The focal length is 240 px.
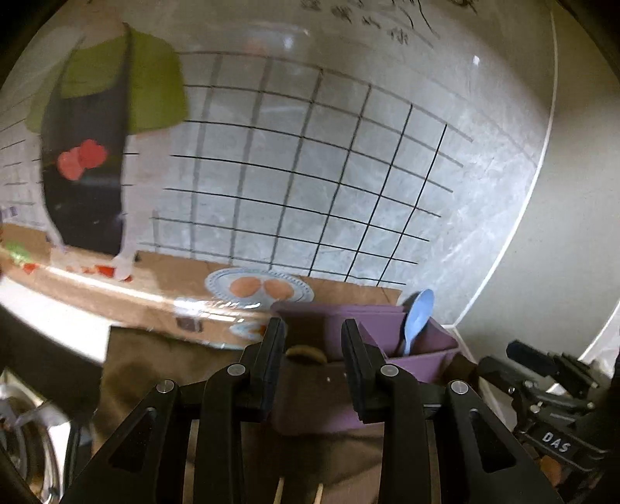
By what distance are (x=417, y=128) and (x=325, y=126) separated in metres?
0.076

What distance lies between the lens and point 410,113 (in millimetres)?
148

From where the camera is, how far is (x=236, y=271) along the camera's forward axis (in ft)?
0.698

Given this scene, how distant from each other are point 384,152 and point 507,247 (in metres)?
0.225

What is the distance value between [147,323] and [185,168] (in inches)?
6.31

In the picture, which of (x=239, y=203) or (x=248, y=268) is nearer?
(x=239, y=203)

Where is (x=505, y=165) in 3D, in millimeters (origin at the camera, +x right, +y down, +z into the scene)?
(207, -102, 174)

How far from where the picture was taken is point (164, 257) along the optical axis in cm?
19.5

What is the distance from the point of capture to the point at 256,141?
154 millimetres

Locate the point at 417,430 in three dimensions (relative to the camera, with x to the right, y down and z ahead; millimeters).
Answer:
(29, 46, 47)

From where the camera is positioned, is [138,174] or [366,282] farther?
[366,282]

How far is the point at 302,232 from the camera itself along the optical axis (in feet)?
0.655

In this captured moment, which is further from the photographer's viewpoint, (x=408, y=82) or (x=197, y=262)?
(x=197, y=262)

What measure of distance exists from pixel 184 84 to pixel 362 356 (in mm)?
202

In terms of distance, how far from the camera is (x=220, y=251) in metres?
0.200

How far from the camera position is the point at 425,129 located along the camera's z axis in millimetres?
156

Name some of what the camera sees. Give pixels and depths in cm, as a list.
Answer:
- spoon [417,318]: 24.1 cm

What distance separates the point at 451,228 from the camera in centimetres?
21.2
